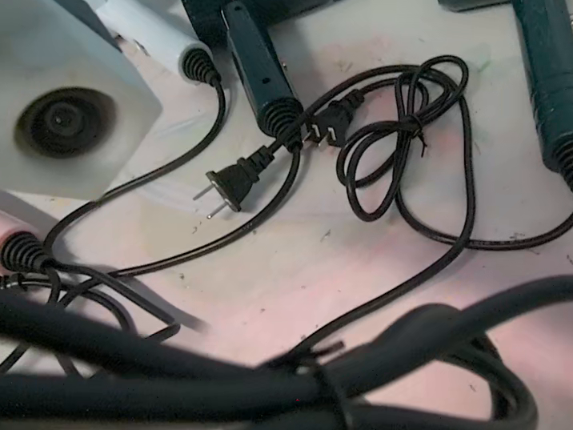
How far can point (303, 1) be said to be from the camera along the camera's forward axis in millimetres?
463

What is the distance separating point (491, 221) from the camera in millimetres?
278

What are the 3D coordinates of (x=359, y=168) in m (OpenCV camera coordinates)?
(0.049, -0.027, 0.339)

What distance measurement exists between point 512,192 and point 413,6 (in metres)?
0.211

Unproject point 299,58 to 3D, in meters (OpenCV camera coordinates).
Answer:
(0.015, -0.116, 0.440)

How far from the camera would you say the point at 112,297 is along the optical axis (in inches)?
13.29

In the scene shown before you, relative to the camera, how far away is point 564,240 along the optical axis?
10.05 inches

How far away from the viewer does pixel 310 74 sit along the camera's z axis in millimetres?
423

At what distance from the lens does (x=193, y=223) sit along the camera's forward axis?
36.0cm

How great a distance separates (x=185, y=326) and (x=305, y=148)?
13.5 centimetres

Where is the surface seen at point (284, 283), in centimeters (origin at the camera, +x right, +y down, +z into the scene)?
(0.2, 3.6, 30.2)

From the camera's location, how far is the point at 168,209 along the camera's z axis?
37.7 cm

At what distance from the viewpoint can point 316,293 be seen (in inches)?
11.43

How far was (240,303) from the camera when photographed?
1.000ft
